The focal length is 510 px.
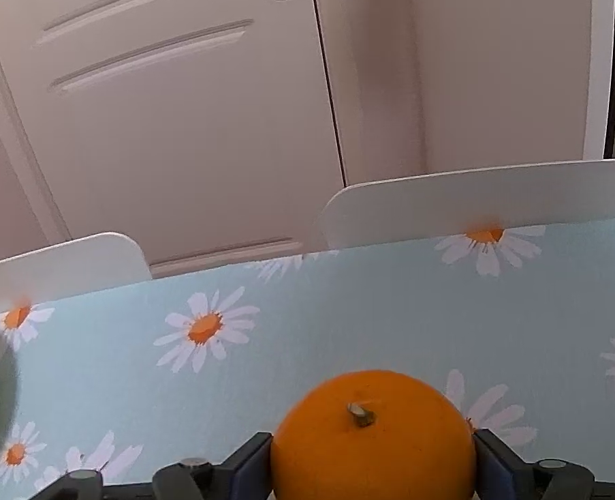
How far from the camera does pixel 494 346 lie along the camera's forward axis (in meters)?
0.201

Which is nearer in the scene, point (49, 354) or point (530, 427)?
point (530, 427)

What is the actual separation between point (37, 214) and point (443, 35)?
109.9 cm

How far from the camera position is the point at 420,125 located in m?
1.137

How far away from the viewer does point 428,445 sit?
0.381 feet

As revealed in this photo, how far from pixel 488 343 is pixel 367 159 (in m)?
1.021

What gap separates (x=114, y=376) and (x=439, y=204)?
0.187 meters

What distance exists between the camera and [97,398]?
0.223m

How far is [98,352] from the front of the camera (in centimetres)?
25.0

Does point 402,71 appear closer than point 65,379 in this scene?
No

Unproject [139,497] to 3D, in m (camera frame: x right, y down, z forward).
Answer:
(-0.036, 0.049, 0.092)

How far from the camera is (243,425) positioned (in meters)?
0.194

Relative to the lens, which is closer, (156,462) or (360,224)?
(156,462)

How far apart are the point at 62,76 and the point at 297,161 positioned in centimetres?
61.4

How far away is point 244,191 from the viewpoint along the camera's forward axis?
1.244 m

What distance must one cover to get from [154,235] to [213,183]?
0.231 m

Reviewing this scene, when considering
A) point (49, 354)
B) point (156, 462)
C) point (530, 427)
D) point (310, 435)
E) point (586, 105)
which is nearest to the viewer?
point (310, 435)

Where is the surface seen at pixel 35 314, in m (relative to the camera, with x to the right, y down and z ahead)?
(-0.175, 0.034, 0.291)

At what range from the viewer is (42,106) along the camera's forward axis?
1.100 m

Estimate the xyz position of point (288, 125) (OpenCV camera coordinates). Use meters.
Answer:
(-0.048, -0.284, 1.144)

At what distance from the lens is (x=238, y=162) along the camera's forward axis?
1197 mm

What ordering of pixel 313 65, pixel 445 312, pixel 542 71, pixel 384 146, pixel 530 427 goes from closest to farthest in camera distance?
1. pixel 530 427
2. pixel 445 312
3. pixel 542 71
4. pixel 313 65
5. pixel 384 146

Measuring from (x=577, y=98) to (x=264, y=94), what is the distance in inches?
34.34
